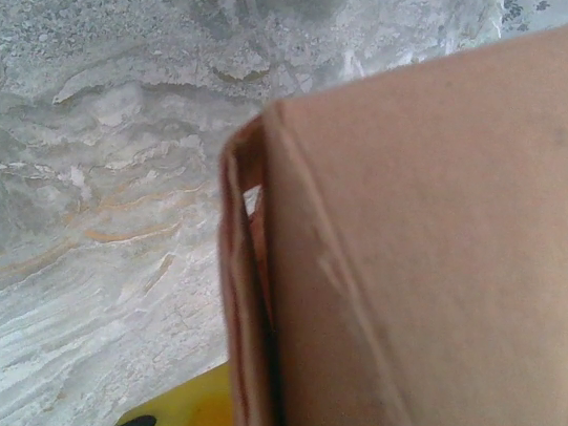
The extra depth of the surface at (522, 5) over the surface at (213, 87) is 286 mm.
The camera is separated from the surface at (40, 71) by 161 mm.
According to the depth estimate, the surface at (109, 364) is 222 mm from the camera.
